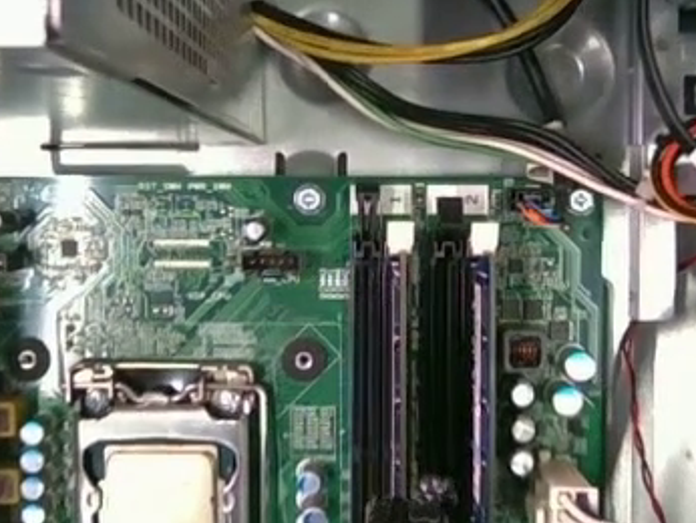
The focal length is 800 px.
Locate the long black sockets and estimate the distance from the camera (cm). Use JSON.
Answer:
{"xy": [377, 371], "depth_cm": 21.2}

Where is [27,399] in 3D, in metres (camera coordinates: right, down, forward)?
(-0.087, 0.037, 0.218)

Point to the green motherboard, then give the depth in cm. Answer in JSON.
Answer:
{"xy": [218, 290], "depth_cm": 21.6}

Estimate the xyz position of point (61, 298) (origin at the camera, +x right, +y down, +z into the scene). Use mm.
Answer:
(-78, 10, 217)

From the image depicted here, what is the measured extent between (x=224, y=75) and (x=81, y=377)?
0.098m

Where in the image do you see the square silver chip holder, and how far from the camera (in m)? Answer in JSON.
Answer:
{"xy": [161, 499], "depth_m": 0.215}

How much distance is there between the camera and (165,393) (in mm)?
215

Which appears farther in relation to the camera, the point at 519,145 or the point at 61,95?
the point at 519,145

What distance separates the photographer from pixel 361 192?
0.212m

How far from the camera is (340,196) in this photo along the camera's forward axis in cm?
21.3

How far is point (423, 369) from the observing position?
0.689 ft

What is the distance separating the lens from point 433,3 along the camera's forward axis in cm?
21.8

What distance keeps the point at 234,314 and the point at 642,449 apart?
4.55 inches

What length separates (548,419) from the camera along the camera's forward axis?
21.2cm

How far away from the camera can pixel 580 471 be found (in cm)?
21.6

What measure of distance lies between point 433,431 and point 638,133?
98mm

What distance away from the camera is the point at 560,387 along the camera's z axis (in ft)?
0.688

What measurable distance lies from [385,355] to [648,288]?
75 mm

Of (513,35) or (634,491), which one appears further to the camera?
(634,491)

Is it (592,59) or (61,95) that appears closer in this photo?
(61,95)
